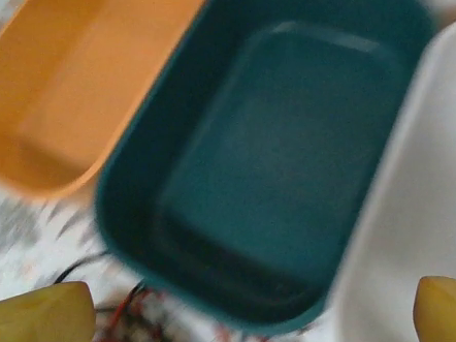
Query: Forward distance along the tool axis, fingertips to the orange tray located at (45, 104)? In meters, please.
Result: 0.290 m along the approach axis.
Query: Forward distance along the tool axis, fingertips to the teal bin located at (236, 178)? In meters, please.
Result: 0.197 m along the approach axis.
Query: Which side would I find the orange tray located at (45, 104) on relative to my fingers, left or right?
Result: Left.
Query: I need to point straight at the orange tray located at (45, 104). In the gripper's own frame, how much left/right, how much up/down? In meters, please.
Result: Move the gripper 0.190 m to the left and 0.052 m down.
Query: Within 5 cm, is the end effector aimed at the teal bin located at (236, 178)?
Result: nope
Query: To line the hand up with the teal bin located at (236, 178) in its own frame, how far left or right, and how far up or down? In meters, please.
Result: The alignment correction needed for the teal bin located at (236, 178) in gripper coordinates is 0.009 m to the left and 0.079 m down.
